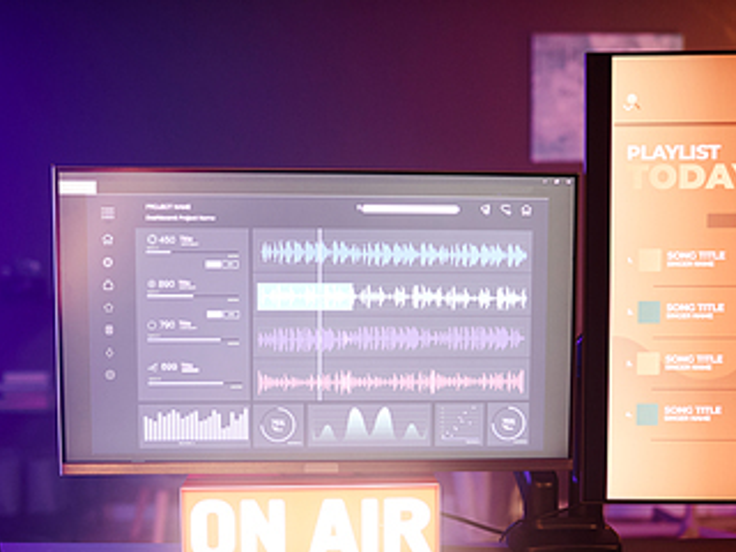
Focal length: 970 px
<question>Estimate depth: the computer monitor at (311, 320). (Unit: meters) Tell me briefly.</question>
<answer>The depth of the computer monitor at (311, 320) is 1.115 meters.</answer>
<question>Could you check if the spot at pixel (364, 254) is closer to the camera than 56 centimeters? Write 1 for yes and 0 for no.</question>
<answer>0</answer>
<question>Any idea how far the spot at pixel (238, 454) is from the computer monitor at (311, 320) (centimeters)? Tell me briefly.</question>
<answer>Between the spot at pixel (238, 454) and the computer monitor at (311, 320), the distance is 17.8 centimeters.</answer>
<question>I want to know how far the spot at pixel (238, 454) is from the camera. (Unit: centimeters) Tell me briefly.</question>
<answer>The camera sees the spot at pixel (238, 454) at a depth of 112.6 centimeters.</answer>
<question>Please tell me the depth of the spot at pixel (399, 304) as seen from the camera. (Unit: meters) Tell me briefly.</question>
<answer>The spot at pixel (399, 304) is at a depth of 1.119 meters.</answer>
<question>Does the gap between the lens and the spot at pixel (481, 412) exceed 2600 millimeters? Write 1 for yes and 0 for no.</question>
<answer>0</answer>
